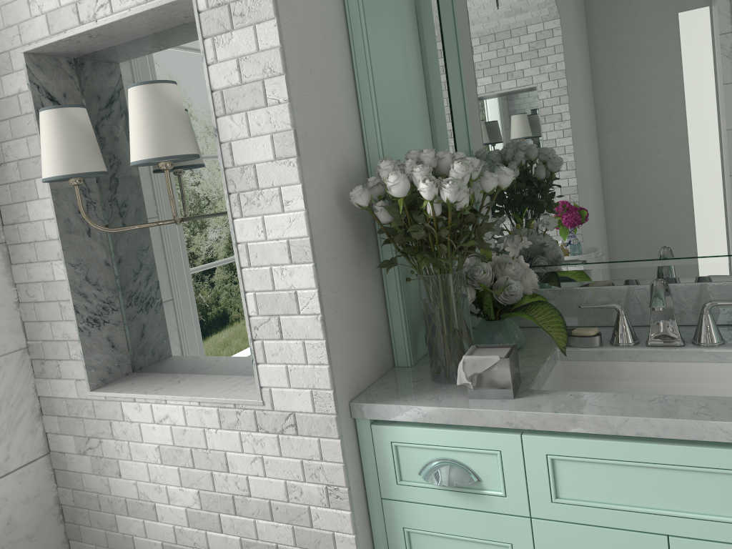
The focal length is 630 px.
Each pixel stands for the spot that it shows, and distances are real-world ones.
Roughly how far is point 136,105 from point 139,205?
0.53m

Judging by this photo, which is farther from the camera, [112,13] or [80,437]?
[80,437]

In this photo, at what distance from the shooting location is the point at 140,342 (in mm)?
2191

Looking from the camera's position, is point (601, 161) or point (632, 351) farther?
point (601, 161)

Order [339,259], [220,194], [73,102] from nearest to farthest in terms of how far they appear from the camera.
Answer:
[339,259] < [220,194] < [73,102]

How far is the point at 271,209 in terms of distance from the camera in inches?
63.9

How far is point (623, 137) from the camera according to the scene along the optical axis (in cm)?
195

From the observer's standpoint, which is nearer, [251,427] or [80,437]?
[251,427]

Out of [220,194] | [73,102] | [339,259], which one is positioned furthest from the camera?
[73,102]

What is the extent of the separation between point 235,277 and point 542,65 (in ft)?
3.87

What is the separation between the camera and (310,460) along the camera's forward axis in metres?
1.71

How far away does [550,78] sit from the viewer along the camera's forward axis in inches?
79.5

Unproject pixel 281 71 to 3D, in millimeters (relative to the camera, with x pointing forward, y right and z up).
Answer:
(1542, -206, 429)

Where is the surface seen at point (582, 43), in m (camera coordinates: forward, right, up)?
(1.96, 0.67, 0.63)

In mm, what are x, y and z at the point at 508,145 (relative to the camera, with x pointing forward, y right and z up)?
(2115, 476, 342)

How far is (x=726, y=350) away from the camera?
5.60 feet

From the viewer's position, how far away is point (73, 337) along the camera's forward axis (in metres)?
2.07

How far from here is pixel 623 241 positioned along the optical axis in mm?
2003

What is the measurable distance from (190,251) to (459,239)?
884mm

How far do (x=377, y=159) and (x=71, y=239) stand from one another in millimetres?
1027

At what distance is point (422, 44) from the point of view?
218cm

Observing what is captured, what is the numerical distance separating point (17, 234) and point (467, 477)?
1629mm

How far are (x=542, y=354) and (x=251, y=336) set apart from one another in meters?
0.85
